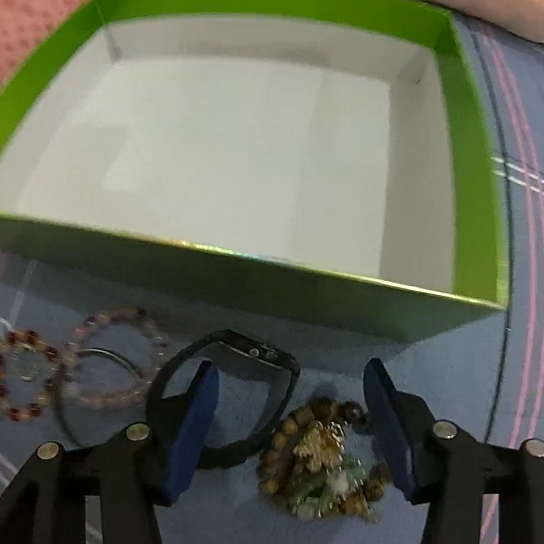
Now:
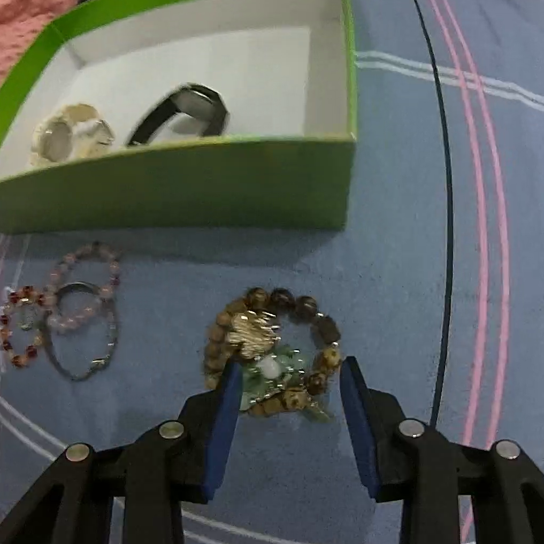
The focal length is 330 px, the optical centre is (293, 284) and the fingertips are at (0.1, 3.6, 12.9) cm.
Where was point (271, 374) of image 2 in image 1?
[338, 488]
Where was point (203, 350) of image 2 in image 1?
[259, 455]
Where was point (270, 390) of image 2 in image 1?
[332, 500]
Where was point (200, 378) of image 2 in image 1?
[253, 479]
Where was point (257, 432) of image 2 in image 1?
[309, 530]
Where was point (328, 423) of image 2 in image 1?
[377, 523]
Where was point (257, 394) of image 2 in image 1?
[321, 505]
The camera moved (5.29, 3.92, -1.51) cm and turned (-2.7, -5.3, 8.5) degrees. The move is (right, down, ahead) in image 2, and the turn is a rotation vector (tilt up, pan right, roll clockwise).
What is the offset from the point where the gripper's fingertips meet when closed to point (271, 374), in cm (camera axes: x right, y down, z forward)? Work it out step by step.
In image 1: (338, 488)
Lens distortion: too large to triangulate
Estimated depth ≈ 13.6 cm
Right of the camera = (x − centre x) × depth / focal length = (271 − 293) × 13.6 / 330 = -0.9 cm
Down from the camera = (y − centre y) × depth / focal length = (374 − 284) × 13.6 / 330 = 3.7 cm
Offset = (right, down, depth) − fingertips = (-0.9, 3.7, 13.6) − (0.1, 3.6, 12.9) = (-1.0, 0.1, 0.7) cm
If I closed now, would that point be between the fingertips? maybe
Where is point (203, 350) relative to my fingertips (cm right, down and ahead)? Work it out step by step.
In image 1: (259, 455)
Lens distortion: noticeable, but triangulation still works here
Without the rotation = (259, 455) rotated by (2.7, 5.3, -8.5) degrees = (314, 436)
Shift in x = 314 − 203 = 111 px
Pixels from centre = 314 − 293 = 21 px
Depth = (focal length × move right − pixels from centre × move ahead) / shift = (330 × 5.29 − 21 × (-1.51)) / 111 = (1745.7 − (-31.71)) / 111 = 1777.41 / 111 = 16.0 cm
Right of the camera ≈ -4.5 cm
Down from the camera ≈ 3.4 cm
Offset = (right, down, depth) − fingertips = (-4.5, 3.4, 16.0) − (0.1, 3.6, 12.9) = (-4.6, -0.2, 3.1) cm
If I closed now, would that point be between the fingertips? no
